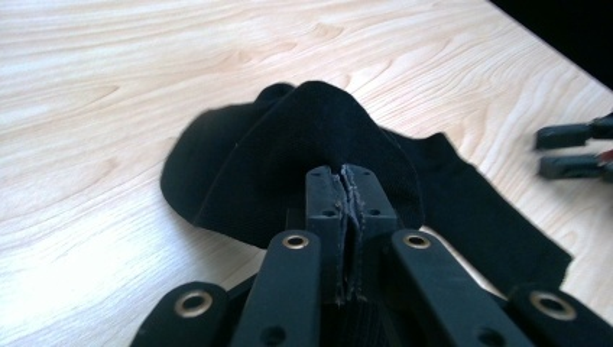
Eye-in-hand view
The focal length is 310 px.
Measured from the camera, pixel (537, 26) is 49.1 centimetres away.
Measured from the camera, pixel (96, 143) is 19.8 centimetres away.
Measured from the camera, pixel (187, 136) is 20.8 centimetres away.
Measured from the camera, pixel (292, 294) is 5.7 centimetres away.
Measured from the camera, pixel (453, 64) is 35.4 centimetres away.
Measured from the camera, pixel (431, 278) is 6.1 centimetres away.
